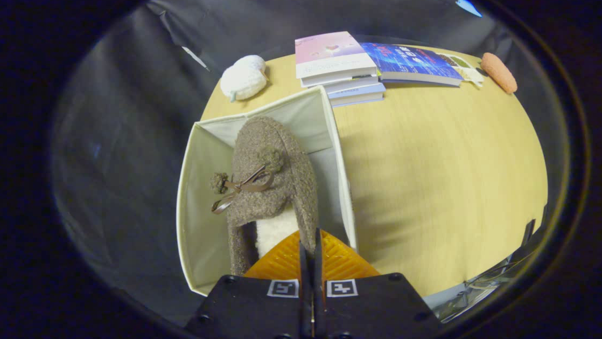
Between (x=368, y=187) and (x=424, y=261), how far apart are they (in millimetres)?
197

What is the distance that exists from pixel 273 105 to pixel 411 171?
0.856 feet

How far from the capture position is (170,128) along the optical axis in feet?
1.62

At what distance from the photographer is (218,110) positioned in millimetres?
508

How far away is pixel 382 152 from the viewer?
0.30 metres

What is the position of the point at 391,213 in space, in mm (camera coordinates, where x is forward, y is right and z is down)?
(264, 152, 87)

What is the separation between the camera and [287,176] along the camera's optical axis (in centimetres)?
14.0

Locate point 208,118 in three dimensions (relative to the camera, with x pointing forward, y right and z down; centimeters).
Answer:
(51.4, -31.5, -19.4)

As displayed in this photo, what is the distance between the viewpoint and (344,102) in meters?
0.35

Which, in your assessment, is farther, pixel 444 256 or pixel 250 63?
pixel 250 63

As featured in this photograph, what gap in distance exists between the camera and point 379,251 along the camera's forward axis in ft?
0.82

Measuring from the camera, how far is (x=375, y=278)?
0.06 meters

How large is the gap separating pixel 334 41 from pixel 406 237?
0.53 m

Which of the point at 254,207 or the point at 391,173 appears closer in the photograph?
the point at 254,207

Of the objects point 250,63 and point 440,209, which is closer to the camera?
point 440,209

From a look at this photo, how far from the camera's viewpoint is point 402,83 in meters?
0.34

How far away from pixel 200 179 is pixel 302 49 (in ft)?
1.36

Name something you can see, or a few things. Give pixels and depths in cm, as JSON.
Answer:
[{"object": "blue book", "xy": [413, 62], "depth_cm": 28.7}, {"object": "pink book", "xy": [333, 52], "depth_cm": 31.2}]
